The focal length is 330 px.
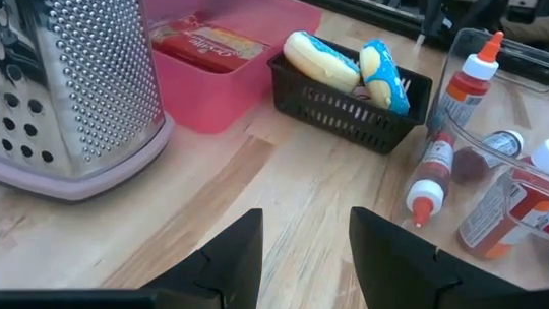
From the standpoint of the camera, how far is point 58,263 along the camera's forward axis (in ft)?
0.642

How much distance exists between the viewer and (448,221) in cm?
28.0

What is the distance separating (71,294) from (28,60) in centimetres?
18.2

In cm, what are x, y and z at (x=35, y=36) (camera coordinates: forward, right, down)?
(16.3, -11.7, -5.8)

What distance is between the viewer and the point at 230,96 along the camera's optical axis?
11.51 inches

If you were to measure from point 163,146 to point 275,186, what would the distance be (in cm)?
9.5

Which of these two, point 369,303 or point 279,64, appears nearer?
point 369,303

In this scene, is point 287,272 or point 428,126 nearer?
point 287,272

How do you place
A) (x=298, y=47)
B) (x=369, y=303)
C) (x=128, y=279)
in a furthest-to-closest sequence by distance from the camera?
(x=298, y=47) > (x=128, y=279) > (x=369, y=303)

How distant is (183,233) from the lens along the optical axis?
22.6 cm

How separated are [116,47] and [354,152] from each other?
0.228 meters

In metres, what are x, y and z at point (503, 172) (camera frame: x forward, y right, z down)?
(0.226, 0.161, 0.012)

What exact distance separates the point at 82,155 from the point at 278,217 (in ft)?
0.456

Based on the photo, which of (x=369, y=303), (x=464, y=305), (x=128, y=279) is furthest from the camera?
(x=128, y=279)

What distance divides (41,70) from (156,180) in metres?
0.111

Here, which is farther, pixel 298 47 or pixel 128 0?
pixel 298 47

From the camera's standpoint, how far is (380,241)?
8.1 cm

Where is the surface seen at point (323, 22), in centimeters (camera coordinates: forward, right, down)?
(62.7, 9.4, -24.9)

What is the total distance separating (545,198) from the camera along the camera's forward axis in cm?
20.4

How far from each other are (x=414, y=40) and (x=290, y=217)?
1.821 feet

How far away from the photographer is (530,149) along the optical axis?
0.400 m

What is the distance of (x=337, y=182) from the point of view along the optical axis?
29.4 centimetres

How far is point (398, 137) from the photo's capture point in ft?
0.996
